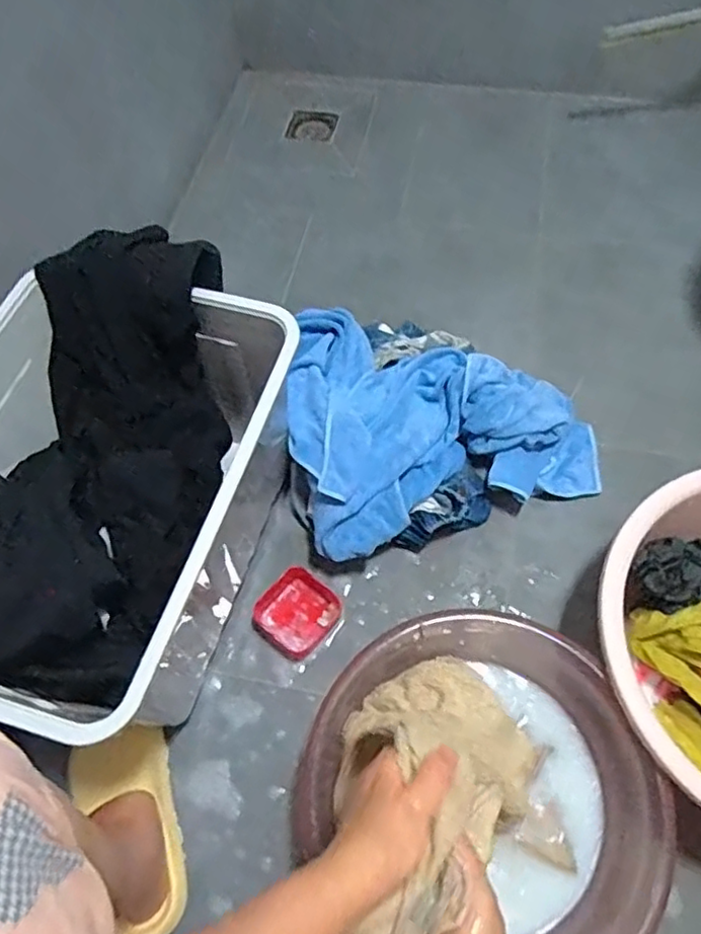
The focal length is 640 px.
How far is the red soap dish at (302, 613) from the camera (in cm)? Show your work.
Endpoints: (323, 583), (269, 644)
True span: about 10.4 cm
Apparent span = sqrt((323 - 269)^2 + (644 - 583)^2) = 81 px
Distance = focal length * true span / apparent span = 640 * 10.4 / 81 = 82.2 cm
